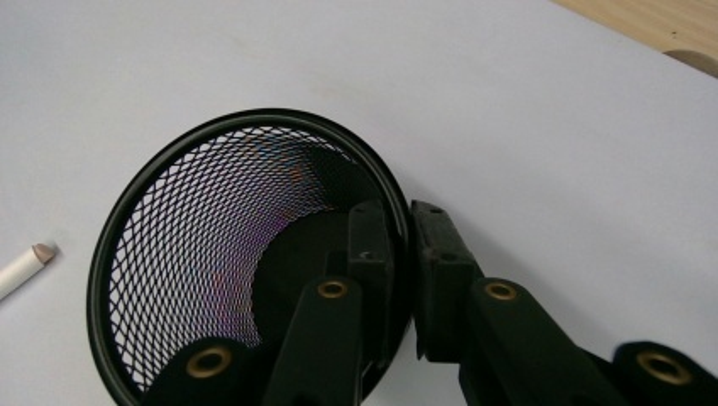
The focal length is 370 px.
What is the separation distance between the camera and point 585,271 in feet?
0.590

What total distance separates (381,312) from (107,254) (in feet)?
0.317

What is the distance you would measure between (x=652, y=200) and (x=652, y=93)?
0.217ft

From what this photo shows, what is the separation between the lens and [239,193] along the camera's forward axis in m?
0.170

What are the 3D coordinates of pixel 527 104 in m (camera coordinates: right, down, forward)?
(0.099, -0.058, 0.215)

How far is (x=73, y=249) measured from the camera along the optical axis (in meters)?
0.216

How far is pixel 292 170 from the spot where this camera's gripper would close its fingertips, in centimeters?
7.3

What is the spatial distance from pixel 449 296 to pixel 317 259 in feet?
0.377

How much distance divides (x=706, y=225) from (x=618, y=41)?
11.8 cm

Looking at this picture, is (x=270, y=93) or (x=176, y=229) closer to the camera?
(x=176, y=229)

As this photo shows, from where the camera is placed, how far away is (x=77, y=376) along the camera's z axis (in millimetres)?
190

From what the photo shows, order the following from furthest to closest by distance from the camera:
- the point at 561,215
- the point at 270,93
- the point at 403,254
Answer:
the point at 270,93, the point at 561,215, the point at 403,254

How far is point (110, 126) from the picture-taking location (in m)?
0.245

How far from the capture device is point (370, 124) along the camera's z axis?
22.2 cm

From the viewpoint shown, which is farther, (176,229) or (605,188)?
(605,188)

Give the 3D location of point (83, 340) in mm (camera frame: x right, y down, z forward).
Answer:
(-148, 74, 196)

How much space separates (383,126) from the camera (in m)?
0.221

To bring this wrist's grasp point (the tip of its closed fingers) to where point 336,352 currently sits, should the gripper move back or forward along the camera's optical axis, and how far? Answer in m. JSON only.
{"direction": "back", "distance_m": 0.056}

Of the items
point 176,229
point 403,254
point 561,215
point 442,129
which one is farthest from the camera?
point 442,129

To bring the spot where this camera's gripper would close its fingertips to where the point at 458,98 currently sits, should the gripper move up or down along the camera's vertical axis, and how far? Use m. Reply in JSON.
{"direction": "up", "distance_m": 0.069}

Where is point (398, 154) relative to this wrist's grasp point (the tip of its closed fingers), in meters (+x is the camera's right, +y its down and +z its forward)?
(0.015, -0.034, 0.101)

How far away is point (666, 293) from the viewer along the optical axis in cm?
17.2

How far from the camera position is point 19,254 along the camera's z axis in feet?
0.718

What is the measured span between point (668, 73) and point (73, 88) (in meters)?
0.385

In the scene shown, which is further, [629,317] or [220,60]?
[220,60]

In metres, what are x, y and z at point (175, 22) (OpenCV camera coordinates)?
(-0.136, -0.134, 0.272)

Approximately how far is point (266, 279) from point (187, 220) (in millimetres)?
49
